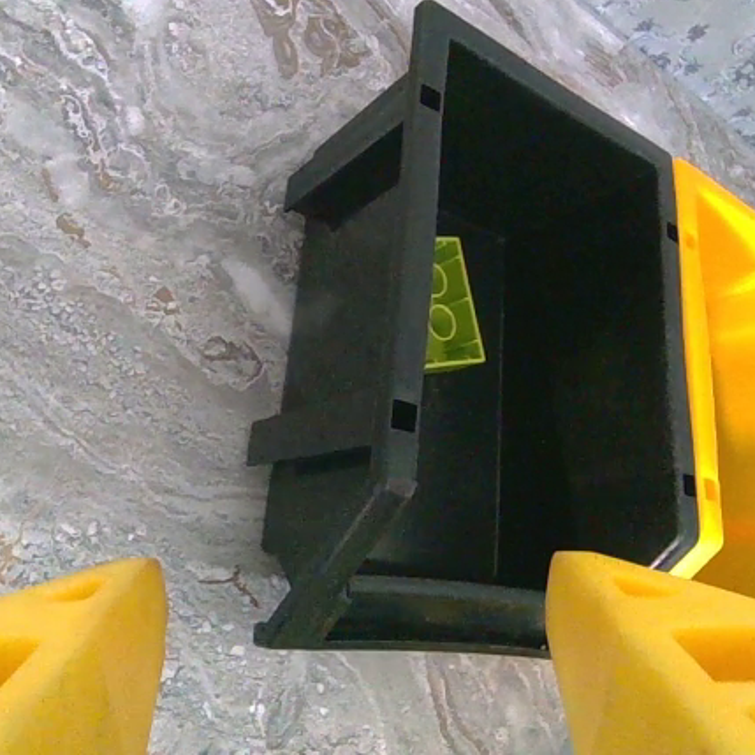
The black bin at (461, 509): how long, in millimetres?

187 mm.

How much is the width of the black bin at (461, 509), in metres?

That'd be about 0.130 m.

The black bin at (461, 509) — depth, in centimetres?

About 25.8 cm.

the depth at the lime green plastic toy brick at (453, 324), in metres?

The lime green plastic toy brick at (453, 324) sits about 0.246 m away.

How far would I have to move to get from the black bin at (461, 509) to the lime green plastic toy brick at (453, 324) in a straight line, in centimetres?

Around 7.0 cm, point to point.

